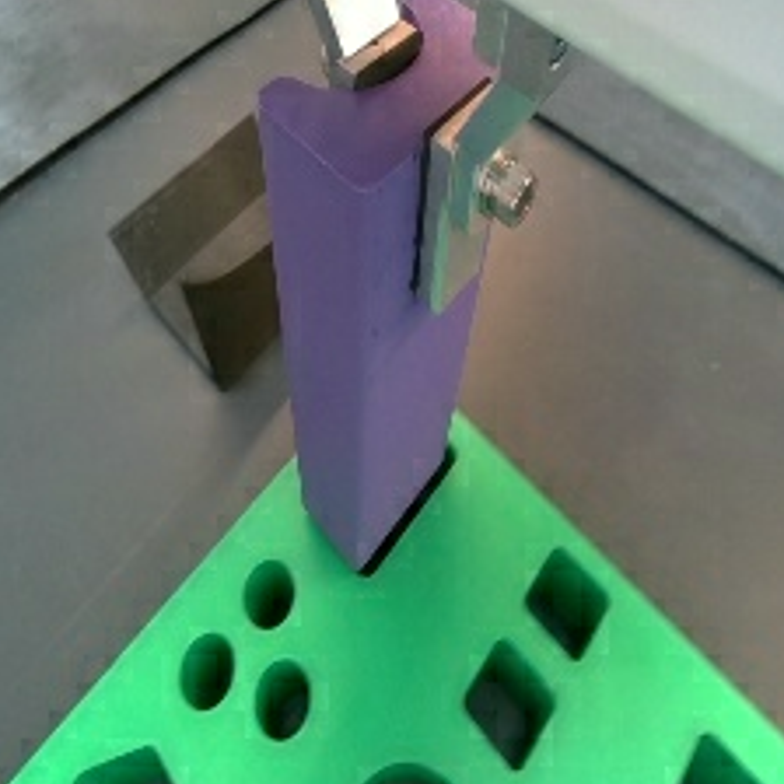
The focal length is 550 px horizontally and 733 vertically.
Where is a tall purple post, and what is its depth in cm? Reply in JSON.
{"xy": [372, 376], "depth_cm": 15.0}
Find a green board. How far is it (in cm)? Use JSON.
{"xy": [491, 649], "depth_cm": 21.5}
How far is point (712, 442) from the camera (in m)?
0.304
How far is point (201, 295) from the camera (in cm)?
28.5
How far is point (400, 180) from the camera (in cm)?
11.7
